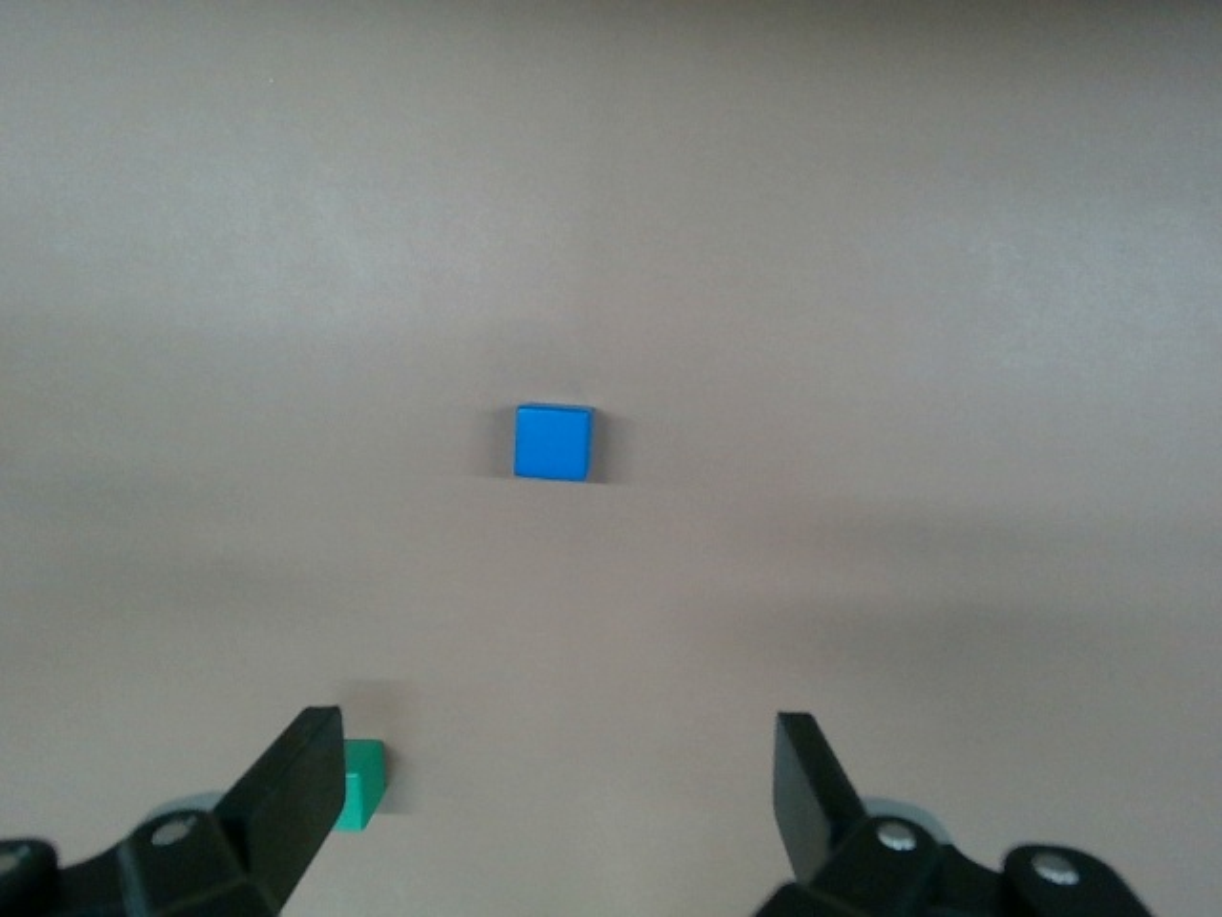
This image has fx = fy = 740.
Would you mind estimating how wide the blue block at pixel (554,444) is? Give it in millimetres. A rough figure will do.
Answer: 52
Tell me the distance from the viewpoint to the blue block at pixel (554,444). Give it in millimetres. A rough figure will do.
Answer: 518
